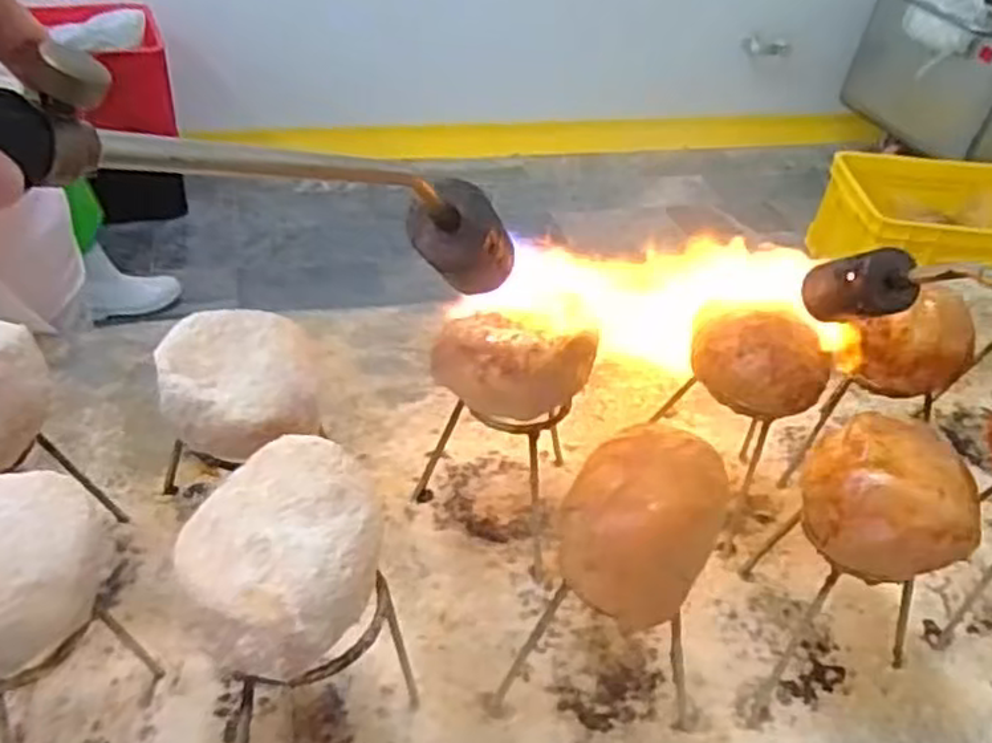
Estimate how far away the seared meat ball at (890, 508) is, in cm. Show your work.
Endpoints: (800, 499), (979, 500)
True size ~ 12.9 cm
Apparent size = sqrt((979 - 800)**2 + (500 - 499)**2) = 179 px
Focal length ~ 870 px
Depth = focal length * true size / apparent size = 870 * 12.9 / 179 = 62.7 cm
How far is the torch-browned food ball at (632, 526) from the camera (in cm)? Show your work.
Endpoints: (685, 430), (595, 609)
True size ~ 13.5 cm
Apparent size = sqrt((685 - 595)**2 + (609 - 430)**2) = 200 px
Depth = focal length * true size / apparent size = 870 * 13.5 / 200 = 58.7 cm
